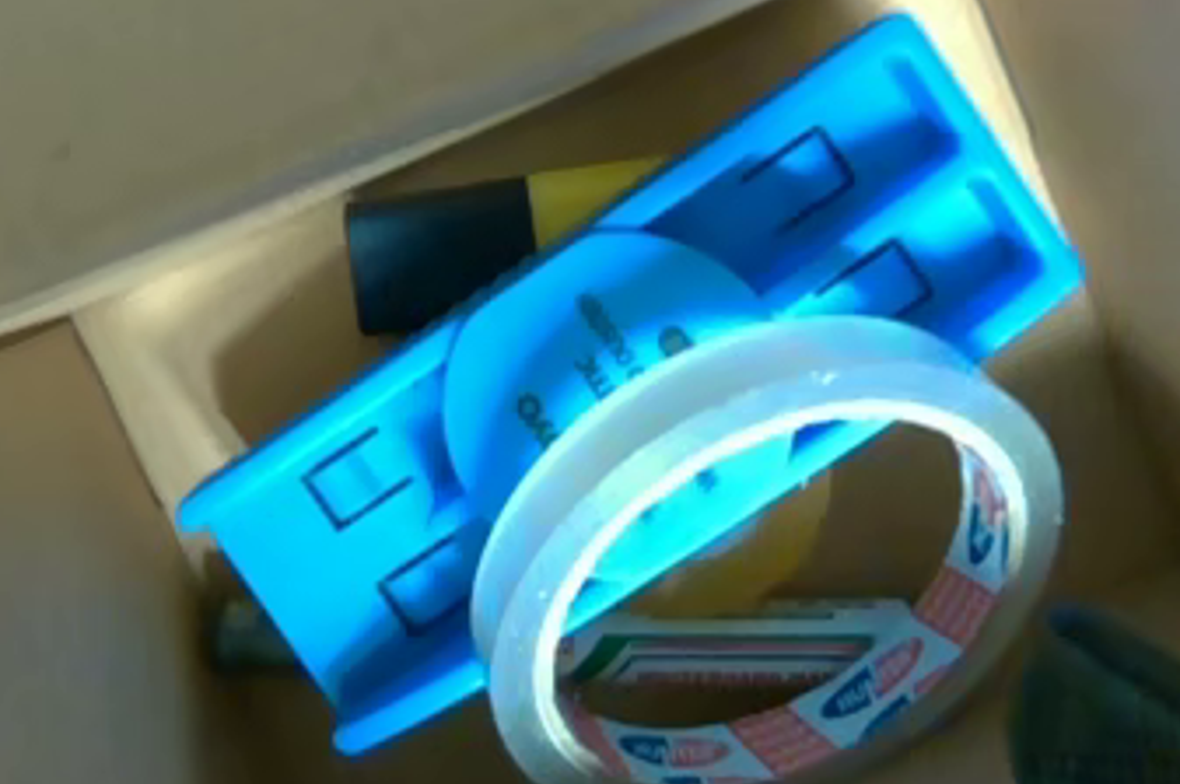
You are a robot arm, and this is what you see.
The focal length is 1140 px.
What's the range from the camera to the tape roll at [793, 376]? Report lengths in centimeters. Its depth is about 15.2 centimeters.
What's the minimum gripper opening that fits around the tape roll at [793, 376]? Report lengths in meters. I'd say 0.088 meters.
